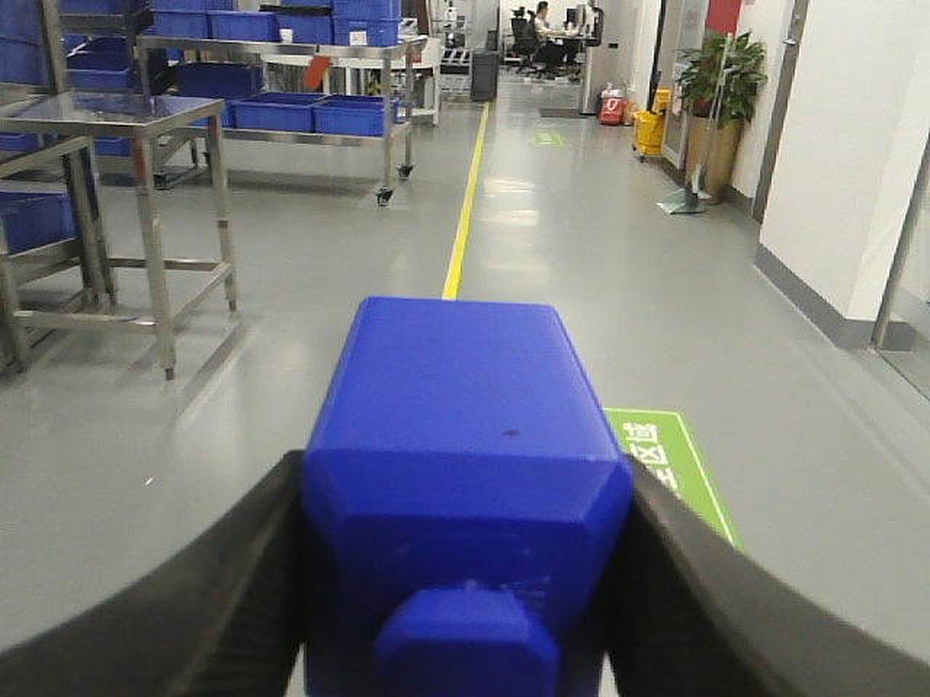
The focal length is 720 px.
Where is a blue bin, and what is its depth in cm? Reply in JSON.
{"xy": [37, 218], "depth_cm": 251.8}
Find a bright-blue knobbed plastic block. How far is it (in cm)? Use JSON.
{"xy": [467, 463], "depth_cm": 9.7}
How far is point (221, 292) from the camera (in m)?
2.871
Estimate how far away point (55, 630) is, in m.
0.071
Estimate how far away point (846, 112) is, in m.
2.665
